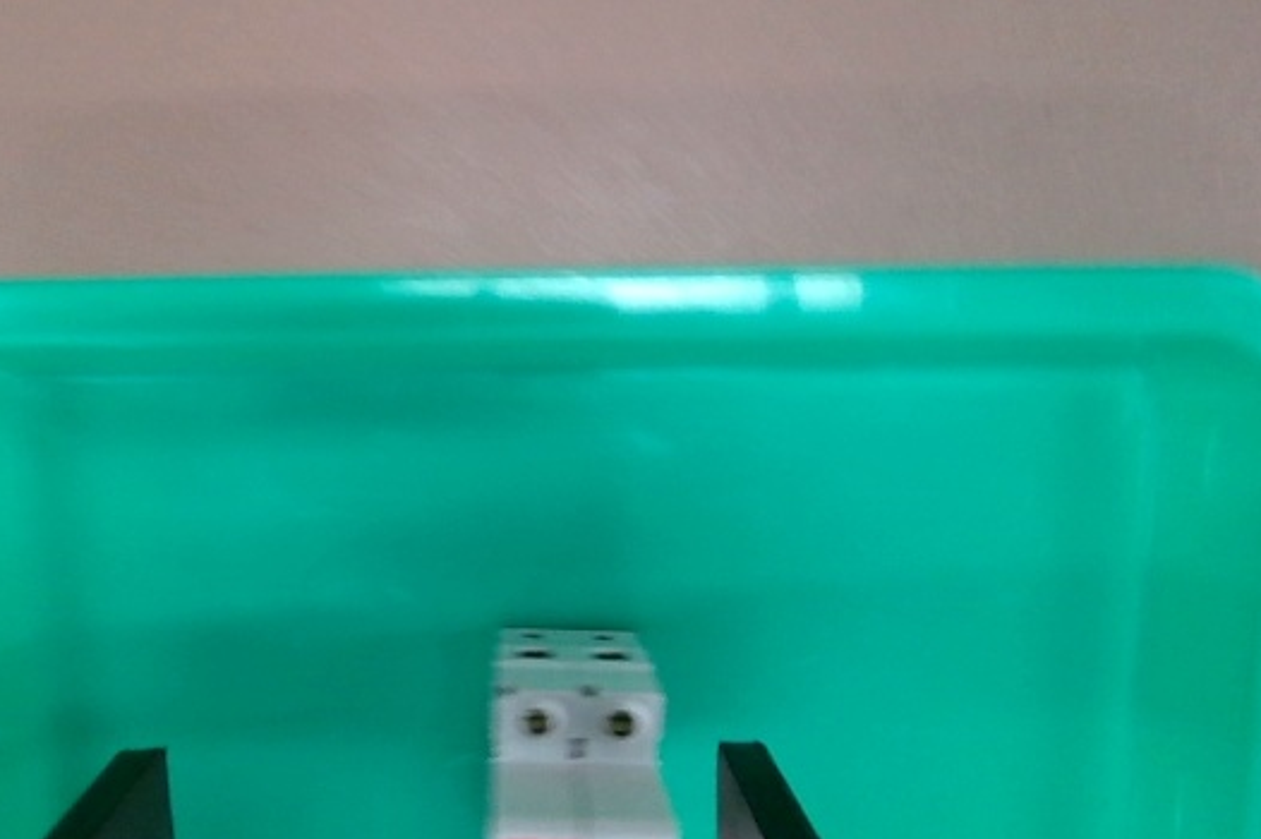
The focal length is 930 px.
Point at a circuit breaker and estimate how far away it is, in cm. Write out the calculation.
Pixel: (576, 828)
Edges: (490, 811), (670, 811)
Size in the image = 670 - 490 = 180 px
True size ≈ 3.6 cm
Depth = focal length × true size / size in the image = 930 × 3.6 / 180 = 18.6 cm
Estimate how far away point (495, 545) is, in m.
0.236
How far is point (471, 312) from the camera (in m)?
0.203
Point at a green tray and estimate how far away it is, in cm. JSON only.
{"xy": [214, 566], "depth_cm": 23.7}
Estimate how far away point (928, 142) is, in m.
0.223
